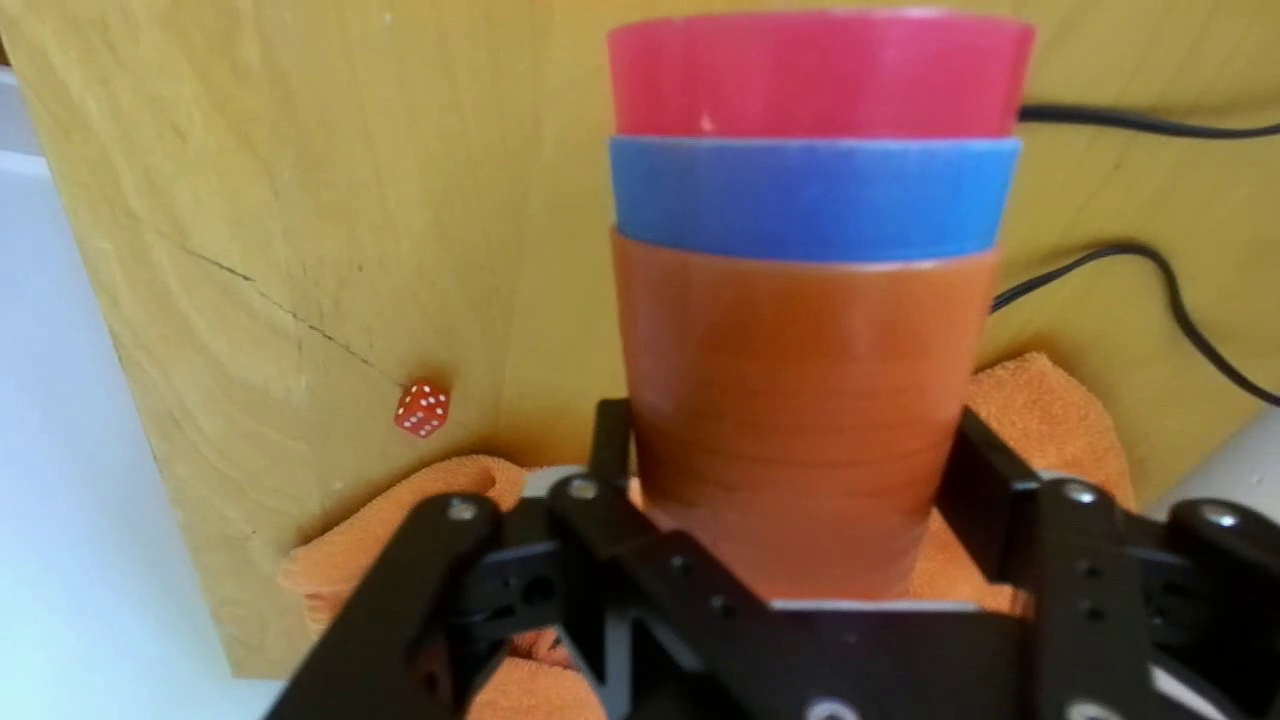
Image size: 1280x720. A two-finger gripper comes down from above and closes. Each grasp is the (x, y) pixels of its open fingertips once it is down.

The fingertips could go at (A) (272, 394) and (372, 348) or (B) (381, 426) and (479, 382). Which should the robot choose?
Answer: B

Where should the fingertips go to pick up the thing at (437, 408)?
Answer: [[382, 379], [464, 420]]

